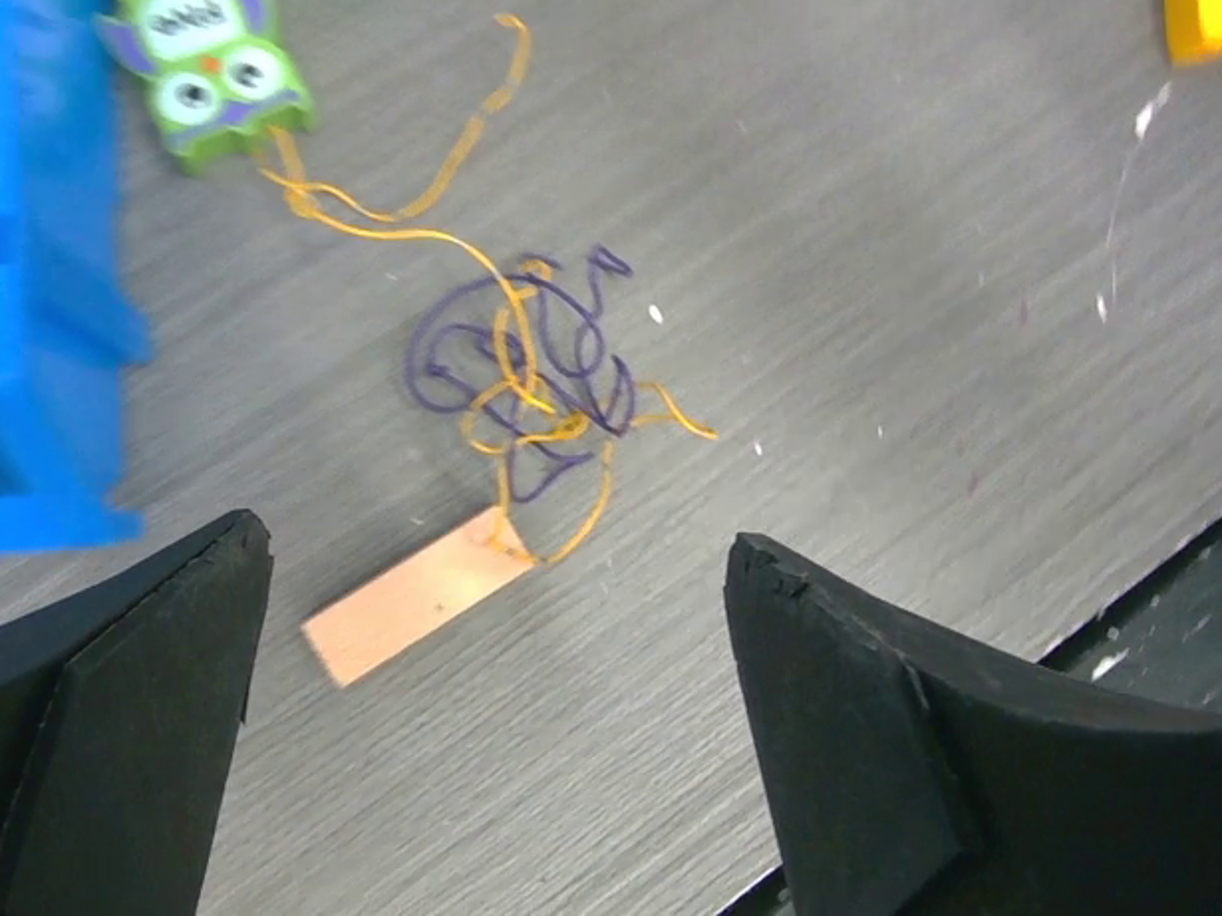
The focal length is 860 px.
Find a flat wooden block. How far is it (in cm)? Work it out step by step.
Location: (416, 603)
Endpoints: (318, 659), (517, 534)
Size in the image = √((517 - 318)² + (659 - 534)²) = 235 px
Real size ≈ 7.5 cm
Depth = focal length × real size / size in the image = 860 × 7.5 / 235 = 27.4 cm
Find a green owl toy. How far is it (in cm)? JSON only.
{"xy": [203, 62], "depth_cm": 28.0}
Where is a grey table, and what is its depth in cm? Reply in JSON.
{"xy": [903, 201], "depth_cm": 33.3}
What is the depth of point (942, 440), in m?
0.327
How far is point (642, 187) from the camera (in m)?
0.318
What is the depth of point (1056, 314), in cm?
33.9
